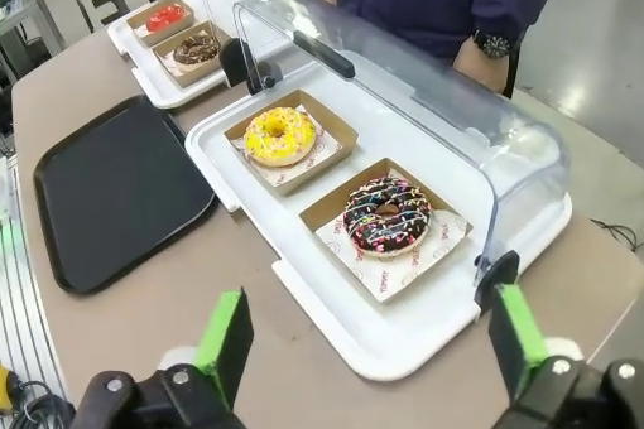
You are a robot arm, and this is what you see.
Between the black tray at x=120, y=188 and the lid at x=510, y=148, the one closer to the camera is the lid.
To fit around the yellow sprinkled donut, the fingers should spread 9 centimeters.
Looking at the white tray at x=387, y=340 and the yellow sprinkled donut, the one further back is the yellow sprinkled donut.
